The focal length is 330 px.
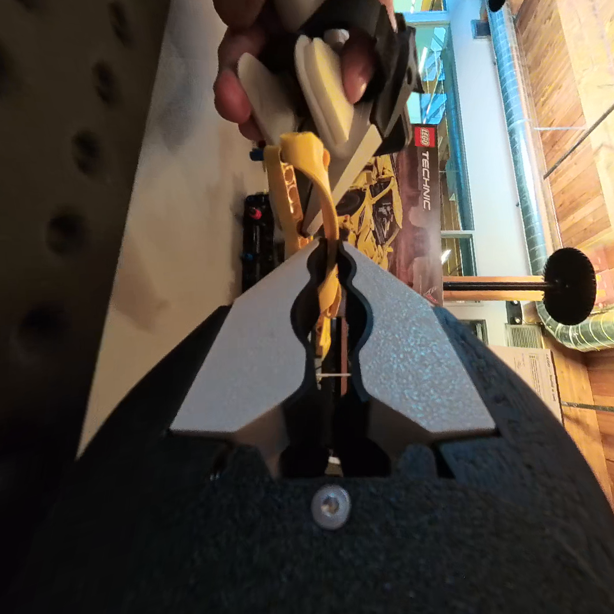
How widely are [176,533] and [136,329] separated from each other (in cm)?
10.3

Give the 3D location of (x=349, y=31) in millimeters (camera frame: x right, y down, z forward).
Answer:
(20, -123, 134)

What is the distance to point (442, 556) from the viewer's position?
0.152ft

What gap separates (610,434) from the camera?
10.550 feet

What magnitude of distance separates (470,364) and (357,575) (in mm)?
48

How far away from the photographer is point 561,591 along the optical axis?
0.042 metres

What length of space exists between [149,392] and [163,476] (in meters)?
0.020

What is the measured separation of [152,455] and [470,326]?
4.542 metres

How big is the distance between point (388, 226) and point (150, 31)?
0.549m

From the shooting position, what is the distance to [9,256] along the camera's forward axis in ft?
0.218

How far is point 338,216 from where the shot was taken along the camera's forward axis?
613 mm

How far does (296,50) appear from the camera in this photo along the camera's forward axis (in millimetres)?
122

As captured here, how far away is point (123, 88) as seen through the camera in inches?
3.70

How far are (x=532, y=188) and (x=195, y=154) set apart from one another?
13.076 ft

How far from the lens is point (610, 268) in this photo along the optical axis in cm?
247.5

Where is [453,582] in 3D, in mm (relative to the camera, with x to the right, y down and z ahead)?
(19, 35, 44)

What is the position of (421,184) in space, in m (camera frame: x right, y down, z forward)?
(0.226, -0.242, 0.604)

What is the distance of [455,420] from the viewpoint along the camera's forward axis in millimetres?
65
